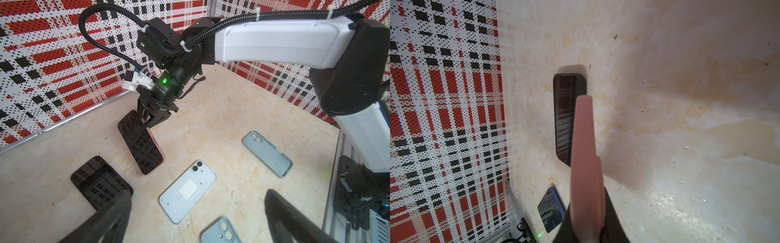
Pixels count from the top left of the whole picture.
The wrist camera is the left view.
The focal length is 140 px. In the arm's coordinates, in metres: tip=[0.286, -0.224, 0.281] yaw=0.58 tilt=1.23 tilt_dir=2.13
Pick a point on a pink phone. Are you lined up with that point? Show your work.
Pink phone: pixel (143, 147)
Where the gripper would land if it went straight down: (190, 240)
Error right in the image ~ -0.135 m
Error up in the image ~ 0.186 m
Image right, in the arm's axes = (cos(yaw), sin(yaw)) = (cos(0.58), sin(0.58)) = (0.836, 0.548)
Image up, in the arm's axes = (-sin(yaw), cos(yaw)) = (-0.548, 0.836)
Move = error right * image right + error up * image up = -0.135 * (0.836, 0.548) + 0.186 * (-0.548, 0.836) = (-0.215, 0.082) m
Target = tip + move = (0.286, -0.224) + (-0.215, 0.082) = (0.071, -0.142) m
Distance to move = sqrt((-0.215)**2 + 0.082**2) = 0.230 m
Lined up (within 0.02 m)? 0.230 >= 0.02, so no
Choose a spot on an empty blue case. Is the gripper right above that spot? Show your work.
Empty blue case: pixel (266, 153)
Where the gripper would land if it went straight down: (190, 240)
Error right in the image ~ 0.236 m
Error up in the image ~ 0.199 m
Image right, in the arm's axes = (cos(yaw), sin(yaw)) = (cos(0.58), sin(0.58)) = (0.836, 0.548)
Image up, in the arm's axes = (-sin(yaw), cos(yaw)) = (-0.548, 0.836)
Move = error right * image right + error up * image up = 0.236 * (0.836, 0.548) + 0.199 * (-0.548, 0.836) = (0.088, 0.296) m
Target = tip + move = (0.286, -0.224) + (0.088, 0.296) = (0.374, 0.072) m
Distance to move = sqrt(0.088**2 + 0.296**2) = 0.309 m
Lined up (within 0.02 m)? 0.309 >= 0.02, so no
